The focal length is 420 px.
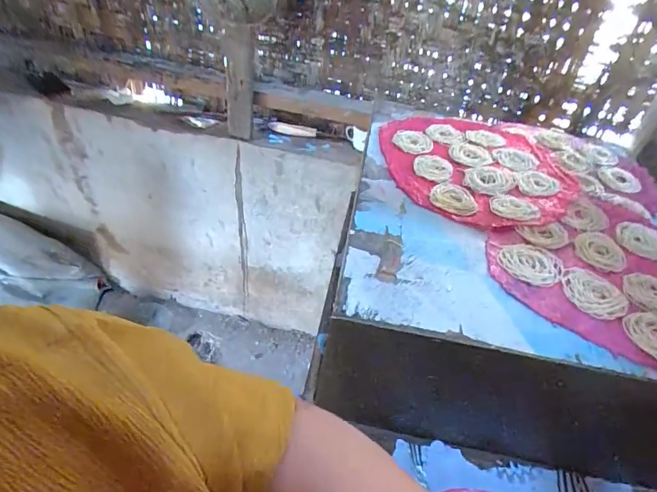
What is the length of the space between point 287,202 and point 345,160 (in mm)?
210

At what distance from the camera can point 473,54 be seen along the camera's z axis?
98.5cm

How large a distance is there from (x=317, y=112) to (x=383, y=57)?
8.29 inches

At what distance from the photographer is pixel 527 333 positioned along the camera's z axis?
1.548ft

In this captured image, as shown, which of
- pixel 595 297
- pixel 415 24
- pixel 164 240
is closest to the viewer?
pixel 595 297

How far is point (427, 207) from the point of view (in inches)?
24.63

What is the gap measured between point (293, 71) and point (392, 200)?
0.660m

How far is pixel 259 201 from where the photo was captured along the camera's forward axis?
3.968ft

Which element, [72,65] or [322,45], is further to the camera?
[72,65]

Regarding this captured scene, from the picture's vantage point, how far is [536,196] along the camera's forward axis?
66.9 cm

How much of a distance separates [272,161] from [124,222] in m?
0.597

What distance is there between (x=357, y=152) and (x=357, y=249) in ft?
2.099

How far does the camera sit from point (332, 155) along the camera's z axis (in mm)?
1123

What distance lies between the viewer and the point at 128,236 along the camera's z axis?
1.407 meters

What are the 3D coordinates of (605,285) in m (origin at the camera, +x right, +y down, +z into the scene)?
(0.355, 0.050, 0.537)

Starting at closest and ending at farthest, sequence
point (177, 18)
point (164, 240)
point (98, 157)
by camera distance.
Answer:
point (177, 18) → point (98, 157) → point (164, 240)

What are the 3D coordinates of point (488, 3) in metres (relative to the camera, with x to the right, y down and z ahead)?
(0.341, -0.516, 0.890)

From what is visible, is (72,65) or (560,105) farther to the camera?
(72,65)

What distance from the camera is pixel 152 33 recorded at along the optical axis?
1103 millimetres

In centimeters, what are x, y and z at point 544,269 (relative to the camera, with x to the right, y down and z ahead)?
(28.1, 3.0, 54.6)

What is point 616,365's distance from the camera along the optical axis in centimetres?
44.8

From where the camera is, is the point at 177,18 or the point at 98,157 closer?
the point at 177,18

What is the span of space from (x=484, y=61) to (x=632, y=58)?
305 millimetres
